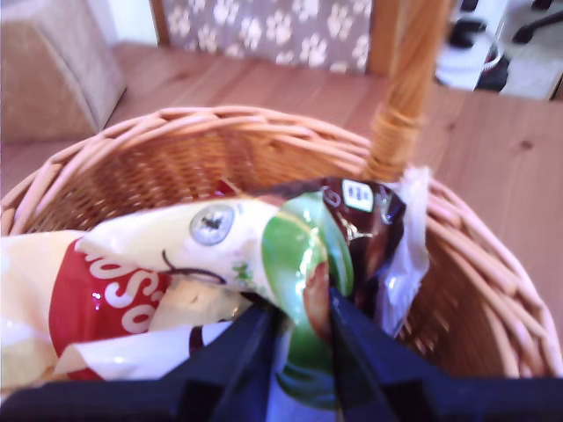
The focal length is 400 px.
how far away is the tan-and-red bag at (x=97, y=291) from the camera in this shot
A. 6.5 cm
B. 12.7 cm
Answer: B
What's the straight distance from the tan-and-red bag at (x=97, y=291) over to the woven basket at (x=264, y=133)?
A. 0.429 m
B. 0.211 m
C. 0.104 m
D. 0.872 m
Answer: C
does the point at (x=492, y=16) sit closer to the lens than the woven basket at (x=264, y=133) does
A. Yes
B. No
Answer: B
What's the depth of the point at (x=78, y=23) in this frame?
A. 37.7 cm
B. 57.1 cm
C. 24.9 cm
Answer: A
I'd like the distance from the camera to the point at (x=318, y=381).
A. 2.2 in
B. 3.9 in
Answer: B
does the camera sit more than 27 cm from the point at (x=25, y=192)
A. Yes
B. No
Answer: B
